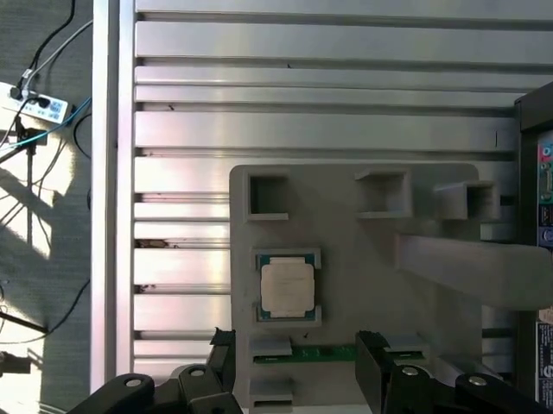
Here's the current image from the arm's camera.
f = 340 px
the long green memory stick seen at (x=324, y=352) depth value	28.3 centimeters
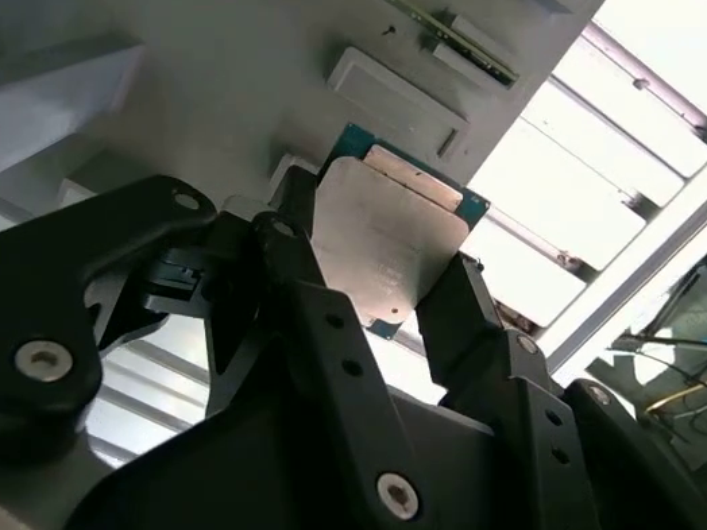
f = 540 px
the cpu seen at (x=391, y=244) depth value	14.9 centimeters
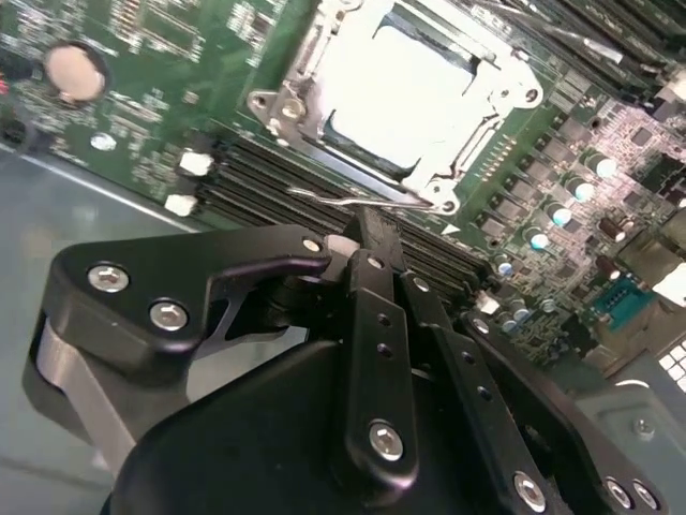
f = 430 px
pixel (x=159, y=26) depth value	15.8 centimeters
